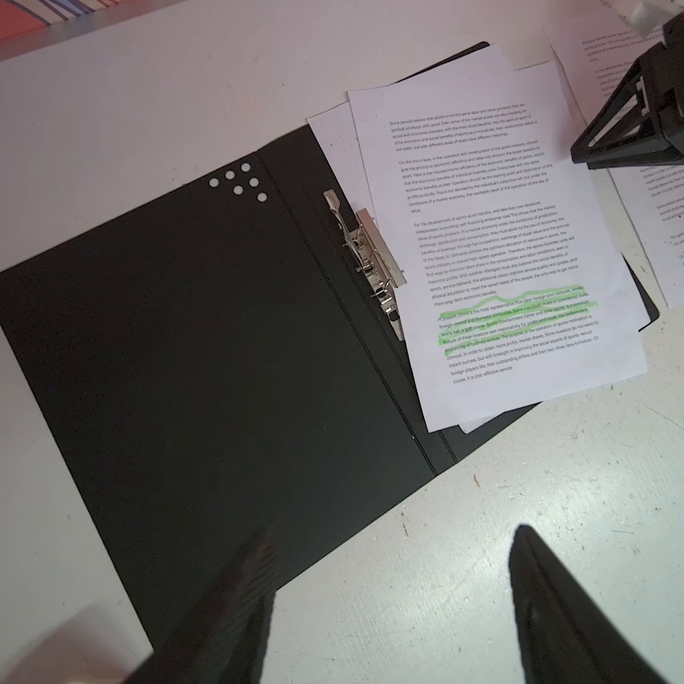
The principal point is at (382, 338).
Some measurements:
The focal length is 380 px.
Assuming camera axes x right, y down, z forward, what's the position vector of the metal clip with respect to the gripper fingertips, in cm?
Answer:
[-1.4, -11.8, 24.2]
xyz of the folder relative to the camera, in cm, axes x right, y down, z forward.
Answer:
[-15.8, 1.4, 30.9]
